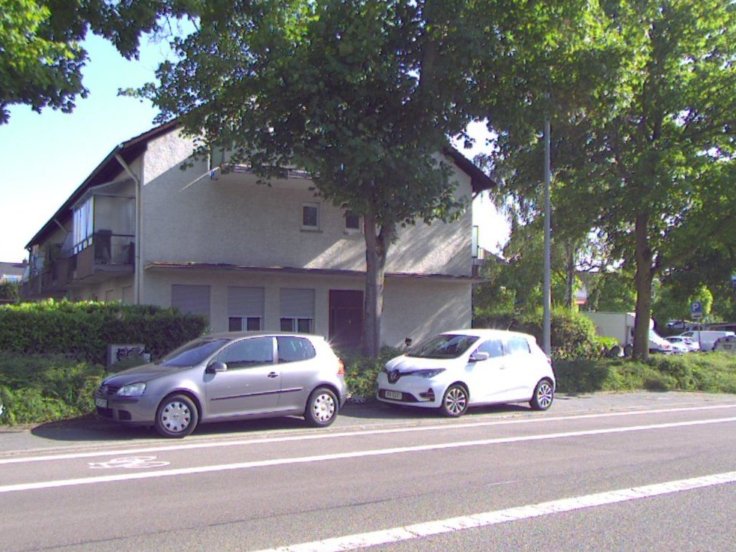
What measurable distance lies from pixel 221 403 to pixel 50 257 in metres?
22.6

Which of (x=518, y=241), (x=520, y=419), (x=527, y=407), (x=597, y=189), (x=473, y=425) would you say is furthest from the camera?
(x=518, y=241)

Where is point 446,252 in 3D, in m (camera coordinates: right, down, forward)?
(2.70, -0.81, 27.11)

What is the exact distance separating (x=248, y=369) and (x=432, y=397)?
13.1 feet

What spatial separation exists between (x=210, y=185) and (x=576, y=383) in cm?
1180

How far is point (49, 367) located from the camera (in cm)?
1174

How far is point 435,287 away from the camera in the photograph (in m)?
26.8

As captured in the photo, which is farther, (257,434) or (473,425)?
(473,425)

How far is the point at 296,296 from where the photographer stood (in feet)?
79.0

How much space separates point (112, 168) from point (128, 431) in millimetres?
17413

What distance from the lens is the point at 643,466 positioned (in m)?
7.85

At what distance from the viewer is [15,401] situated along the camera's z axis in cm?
1078

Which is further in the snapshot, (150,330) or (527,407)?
(150,330)

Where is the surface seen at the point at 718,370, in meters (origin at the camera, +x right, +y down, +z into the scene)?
(9.67, 2.59, 22.23)

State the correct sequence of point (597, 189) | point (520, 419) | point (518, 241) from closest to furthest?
1. point (520, 419)
2. point (597, 189)
3. point (518, 241)

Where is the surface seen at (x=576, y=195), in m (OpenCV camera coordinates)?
(5.52, -2.08, 21.24)

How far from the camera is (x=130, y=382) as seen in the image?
1006 centimetres

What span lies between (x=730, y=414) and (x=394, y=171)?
24.2ft

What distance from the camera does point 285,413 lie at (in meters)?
12.6

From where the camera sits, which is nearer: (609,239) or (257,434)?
(257,434)

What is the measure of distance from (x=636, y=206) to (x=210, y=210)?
12.0 meters

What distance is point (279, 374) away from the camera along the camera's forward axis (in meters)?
11.4

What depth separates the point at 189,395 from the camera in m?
10.4
